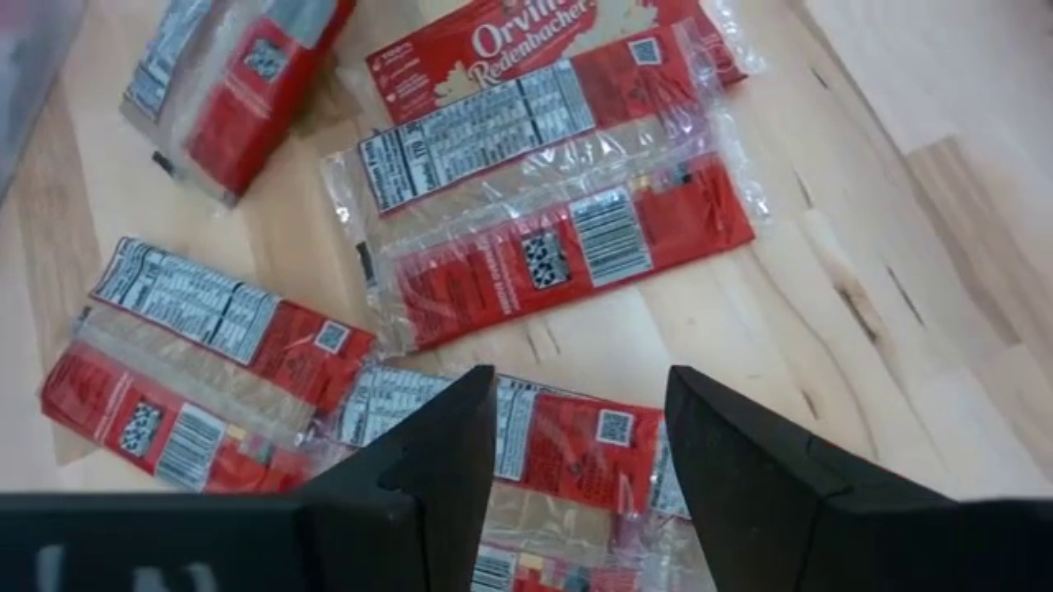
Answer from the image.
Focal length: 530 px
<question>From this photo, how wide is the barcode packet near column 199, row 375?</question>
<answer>9.9 centimeters</answer>
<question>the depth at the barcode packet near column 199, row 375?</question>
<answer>25.0 centimeters</answer>
